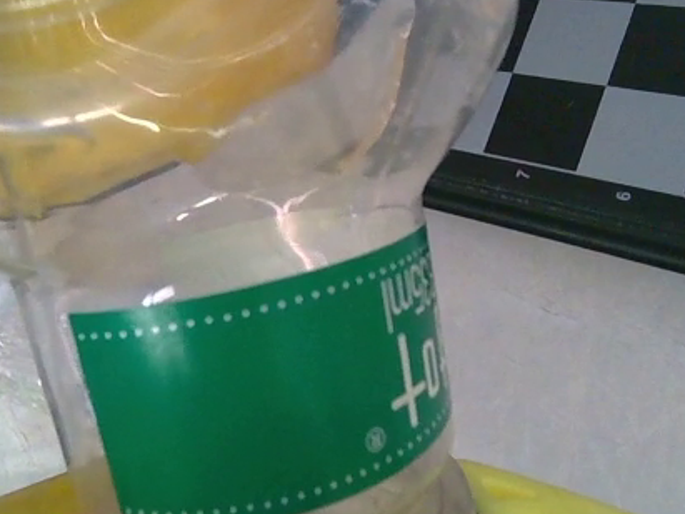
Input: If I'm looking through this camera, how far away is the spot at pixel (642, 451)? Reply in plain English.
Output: Looks like 277 mm.
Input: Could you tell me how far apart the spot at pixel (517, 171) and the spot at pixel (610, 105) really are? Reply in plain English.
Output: ~45 mm
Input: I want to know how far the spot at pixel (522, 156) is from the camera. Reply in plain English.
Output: Roughly 287 mm.
